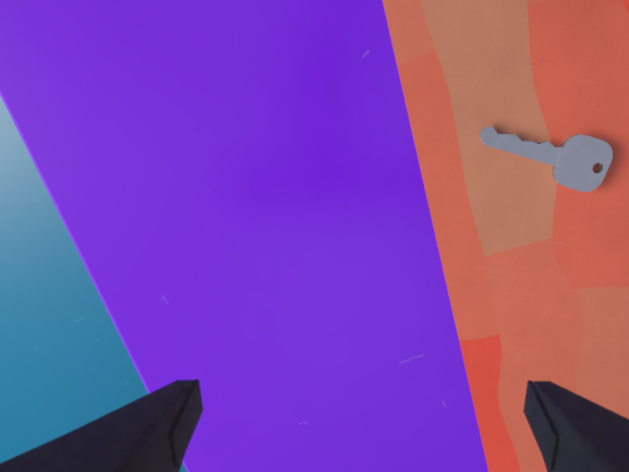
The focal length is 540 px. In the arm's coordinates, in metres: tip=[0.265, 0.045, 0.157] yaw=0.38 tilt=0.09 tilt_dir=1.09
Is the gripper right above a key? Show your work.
Key: pixel (563, 158)
Spot straight below the gripper: (344, 252)
Error right in the image ≈ 0.082 m
Error up in the image ≈ 0.035 m
Image right, in the arm's axes = (cos(yaw), sin(yaw)) = (cos(0.38), sin(0.38)) = (0.929, 0.371)
Image up, in the arm's axes = (-sin(yaw), cos(yaw)) = (-0.371, 0.929)
Move = error right × image right + error up × image up = 0.082 × (0.929, 0.371) + 0.035 × (-0.371, 0.929) = (0.063, 0.063) m
Goal = tip + move = (0.265, 0.045) + (0.063, 0.063) = (0.328, 0.108) m
Distance to move = √(0.063² + 0.063²) = 0.089 m
Lined up (within 0.02 m)? 0.089 ≥ 0.02, so no
